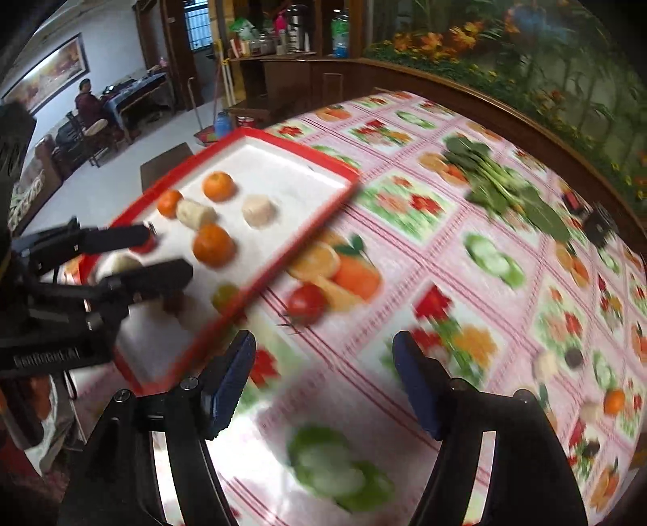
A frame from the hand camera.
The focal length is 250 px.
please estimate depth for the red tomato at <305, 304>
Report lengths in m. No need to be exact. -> 0.18 m.
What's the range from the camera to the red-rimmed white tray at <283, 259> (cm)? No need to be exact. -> 20 cm.
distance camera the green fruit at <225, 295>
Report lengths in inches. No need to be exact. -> 7 in.
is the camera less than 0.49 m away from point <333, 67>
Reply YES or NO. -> NO.
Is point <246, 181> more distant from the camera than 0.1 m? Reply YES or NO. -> YES.
